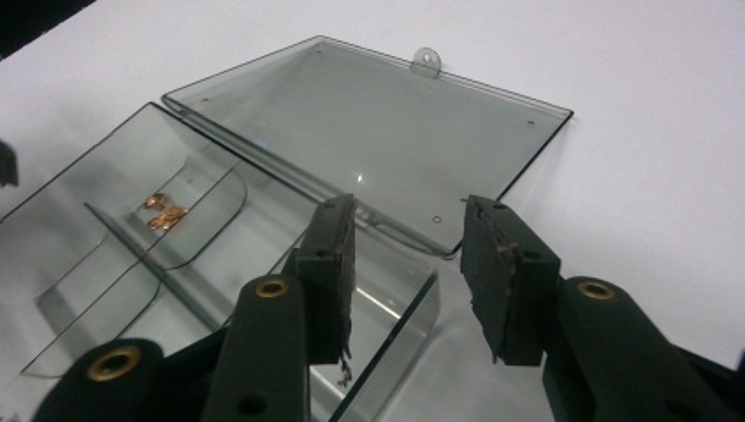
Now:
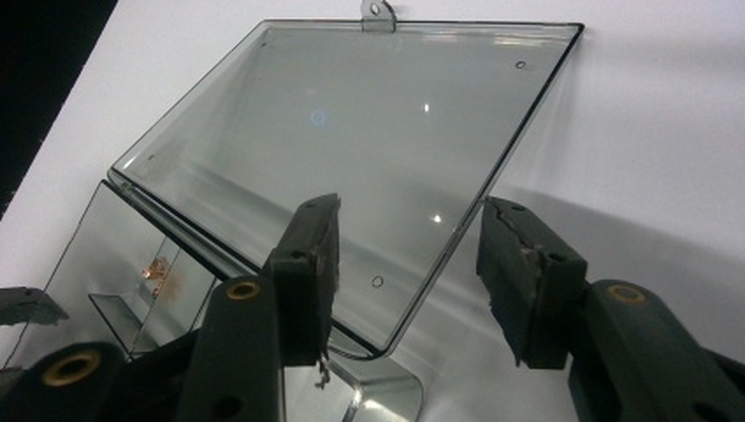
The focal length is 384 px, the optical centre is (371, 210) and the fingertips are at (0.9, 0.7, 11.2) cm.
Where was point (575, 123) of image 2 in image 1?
[562, 169]
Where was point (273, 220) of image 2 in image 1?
[308, 180]
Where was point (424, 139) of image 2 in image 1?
[451, 152]
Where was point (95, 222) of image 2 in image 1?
[128, 135]
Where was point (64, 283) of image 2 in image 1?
[65, 184]
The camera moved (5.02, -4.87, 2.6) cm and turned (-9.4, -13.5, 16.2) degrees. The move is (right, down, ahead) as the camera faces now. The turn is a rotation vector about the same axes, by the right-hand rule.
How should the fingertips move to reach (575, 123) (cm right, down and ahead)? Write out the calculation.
Match in image 1: (562, 169)
Lens distortion: small
Corrected for the turn = (562, 169) rotated by (9.4, 13.5, -16.2) degrees = (670, 13)
Parallax in y = 13 - 123 = -110 px
Pixels from centre = 13 - 210 = -197 px
Depth = (focal length · move down - pixels from centre · move ahead) / parallax = (384 · (-4.87) - (-197) · 2.6) / (-110) = (-1870.08 - (-512.2)) / (-110) = -1357.88 / (-110) = 12.3 cm
Right of the camera = (x - centre x) · depth / focal length = (575 - 371) · 12.3 / 384 = 6.5 cm
Down from the camera = (y - centre y) · depth / focal length = (123 - 210) · 12.3 / 384 = -2.8 cm
Offset = (right, down, depth) - fingertips = (6.5, -2.8, 12.3) - (0.9, 0.7, 11.2) = (5.6, -3.5, 1.1) cm
Between the fingers? no
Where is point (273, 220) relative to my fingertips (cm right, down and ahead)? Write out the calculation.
Match in image 1: (308, 180)
Lens distortion: small
Corrected for the turn = (308, 180) rotated by (9.4, 13.5, -16.2) degrees = (383, 123)
Parallax in x = 383 - 273 = 110 px
Pixels from centre = 383 - 371 = 12 px
Depth = (focal length · move right - pixels from centre · move ahead) / parallax = (384 · 5.02 - 12 · 2.6) / 110 = (1927.68 - 31.2) / 110 = 1896.48 / 110 = 17.2 cm
Right of the camera = (x - centre x) · depth / focal length = (273 - 371) · 17.2 / 384 = -4.4 cm
Down from the camera = (y - centre y) · depth / focal length = (220 - 210) · 17.2 / 384 = 0.4 cm
Offset = (right, down, depth) - fingertips = (-4.4, 0.4, 17.2) - (0.9, 0.7, 11.2) = (-5.3, -0.3, 6.0) cm
Between the fingers? no
